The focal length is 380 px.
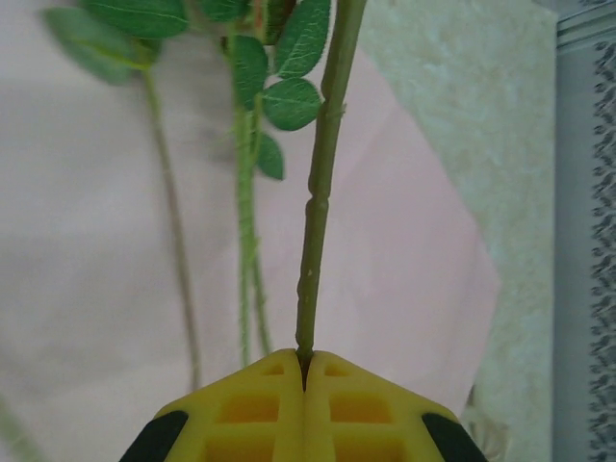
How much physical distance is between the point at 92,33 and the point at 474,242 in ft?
1.294

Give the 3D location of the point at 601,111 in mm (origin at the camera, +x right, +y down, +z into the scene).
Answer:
(434, -178, 542)

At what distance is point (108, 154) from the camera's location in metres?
0.195

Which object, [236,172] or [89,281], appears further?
[236,172]

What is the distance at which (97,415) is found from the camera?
19.6cm

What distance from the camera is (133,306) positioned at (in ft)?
0.671

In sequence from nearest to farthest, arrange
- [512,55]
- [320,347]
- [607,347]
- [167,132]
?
[167,132], [320,347], [512,55], [607,347]

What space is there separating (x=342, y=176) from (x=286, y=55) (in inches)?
4.58

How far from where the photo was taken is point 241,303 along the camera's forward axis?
9.62 inches

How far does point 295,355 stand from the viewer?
3.45 inches

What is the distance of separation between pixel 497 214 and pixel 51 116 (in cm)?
44.9

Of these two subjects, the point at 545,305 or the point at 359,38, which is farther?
the point at 545,305

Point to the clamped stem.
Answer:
(322, 192)

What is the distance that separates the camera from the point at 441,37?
374 millimetres

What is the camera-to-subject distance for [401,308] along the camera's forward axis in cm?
34.4

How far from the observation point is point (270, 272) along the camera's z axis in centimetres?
25.8

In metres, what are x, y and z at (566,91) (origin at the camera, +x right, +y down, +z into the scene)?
(0.404, -0.217, 0.571)

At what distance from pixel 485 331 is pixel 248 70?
40.2cm
